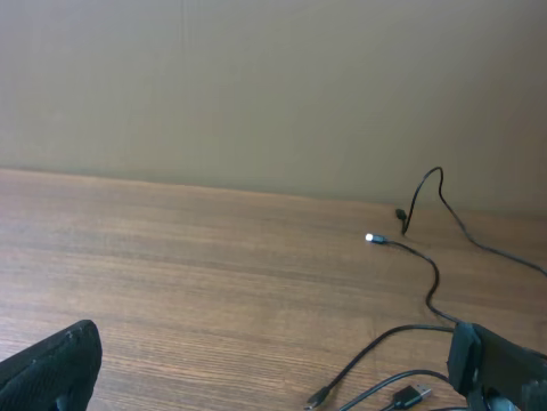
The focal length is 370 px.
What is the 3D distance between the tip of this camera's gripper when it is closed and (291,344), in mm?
256

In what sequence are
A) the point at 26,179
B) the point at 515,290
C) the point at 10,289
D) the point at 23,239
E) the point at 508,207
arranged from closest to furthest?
the point at 10,289, the point at 515,290, the point at 23,239, the point at 508,207, the point at 26,179

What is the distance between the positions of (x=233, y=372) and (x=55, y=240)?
0.310 meters

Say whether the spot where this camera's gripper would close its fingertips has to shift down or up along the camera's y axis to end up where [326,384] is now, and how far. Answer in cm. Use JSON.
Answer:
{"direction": "down", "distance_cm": 11.0}

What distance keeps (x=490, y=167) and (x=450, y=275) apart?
0.795ft

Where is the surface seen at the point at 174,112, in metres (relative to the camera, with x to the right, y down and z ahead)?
(-0.161, -0.152, 0.608)

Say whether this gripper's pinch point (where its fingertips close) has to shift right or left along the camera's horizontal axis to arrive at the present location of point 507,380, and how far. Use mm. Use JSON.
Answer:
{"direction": "right", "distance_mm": 46}

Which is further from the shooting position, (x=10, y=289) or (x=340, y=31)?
(x=340, y=31)

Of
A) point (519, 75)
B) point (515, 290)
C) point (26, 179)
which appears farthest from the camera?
point (26, 179)

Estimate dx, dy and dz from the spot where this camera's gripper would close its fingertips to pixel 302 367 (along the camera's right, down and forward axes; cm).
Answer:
(2.3, 10.2, 21.7)

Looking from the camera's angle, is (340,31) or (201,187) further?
(201,187)

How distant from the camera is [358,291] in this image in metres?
0.405

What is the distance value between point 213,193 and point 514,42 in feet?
1.628

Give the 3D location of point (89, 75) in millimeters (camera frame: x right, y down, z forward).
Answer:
(-297, -209, 599)

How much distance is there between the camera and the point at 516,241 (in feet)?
1.704

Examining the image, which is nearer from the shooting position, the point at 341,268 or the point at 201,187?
the point at 341,268

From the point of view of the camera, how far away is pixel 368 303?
1.274ft

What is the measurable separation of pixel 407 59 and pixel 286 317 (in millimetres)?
405

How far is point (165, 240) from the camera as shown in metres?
0.485

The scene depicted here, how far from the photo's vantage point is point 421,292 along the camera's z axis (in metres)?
0.408

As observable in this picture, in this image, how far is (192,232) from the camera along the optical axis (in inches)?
19.90

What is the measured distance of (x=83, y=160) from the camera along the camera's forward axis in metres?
0.667

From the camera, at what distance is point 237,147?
62.0cm

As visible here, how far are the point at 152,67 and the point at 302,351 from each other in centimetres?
48.0

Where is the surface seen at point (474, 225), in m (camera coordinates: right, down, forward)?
(0.309, 0.031, 0.558)

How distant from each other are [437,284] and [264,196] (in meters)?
0.300

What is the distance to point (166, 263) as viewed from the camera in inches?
17.23
